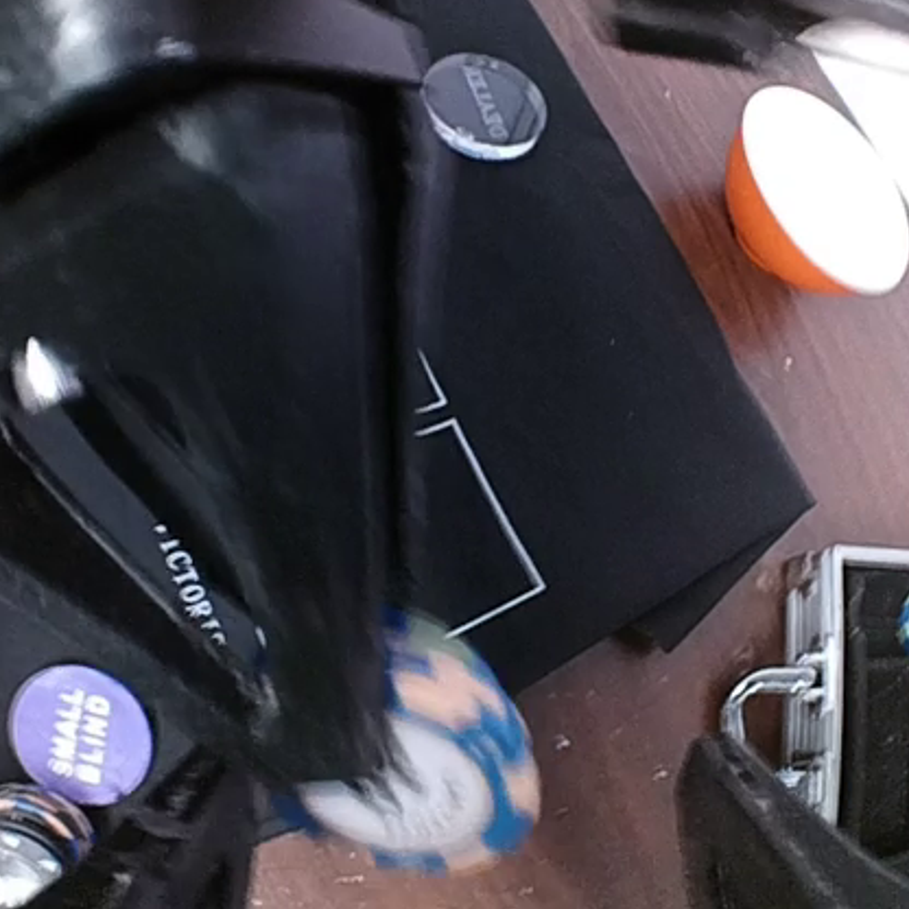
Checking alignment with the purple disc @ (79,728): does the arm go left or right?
left
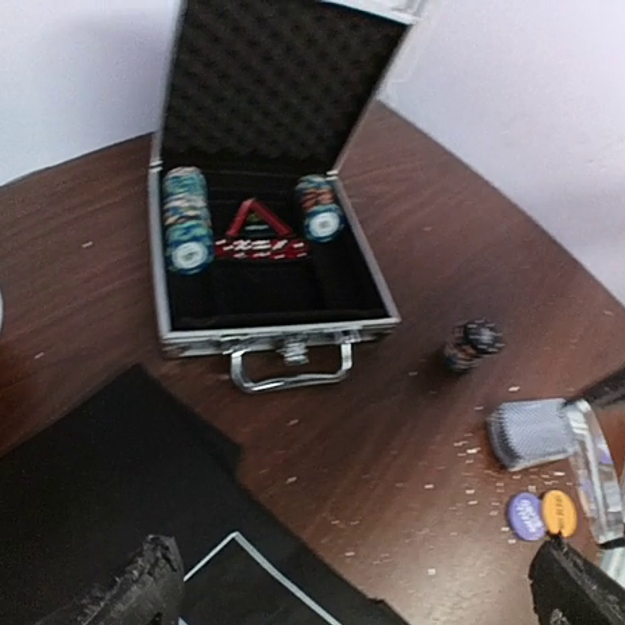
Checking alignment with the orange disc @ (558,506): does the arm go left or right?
right
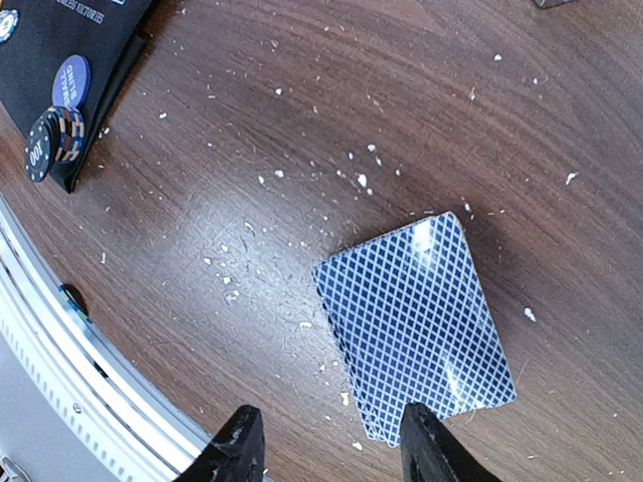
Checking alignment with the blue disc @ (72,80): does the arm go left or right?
left
